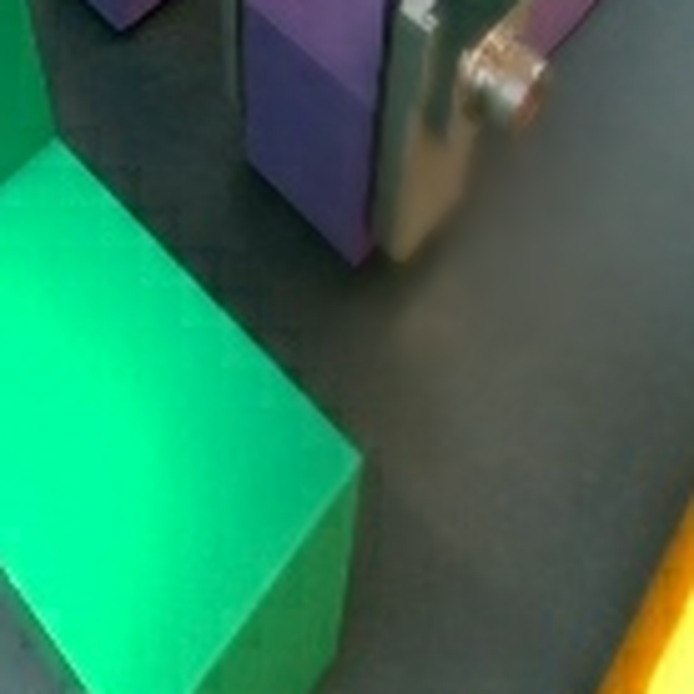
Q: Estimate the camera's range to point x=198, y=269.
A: 0.145 m
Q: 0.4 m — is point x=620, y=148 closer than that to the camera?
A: Yes
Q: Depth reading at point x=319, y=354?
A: 0.139 m
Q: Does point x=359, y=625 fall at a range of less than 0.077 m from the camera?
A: No
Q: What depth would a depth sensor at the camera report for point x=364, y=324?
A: 0.143 m
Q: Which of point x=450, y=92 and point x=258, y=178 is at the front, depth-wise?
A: Point x=450, y=92
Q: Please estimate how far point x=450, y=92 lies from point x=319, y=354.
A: 0.040 m
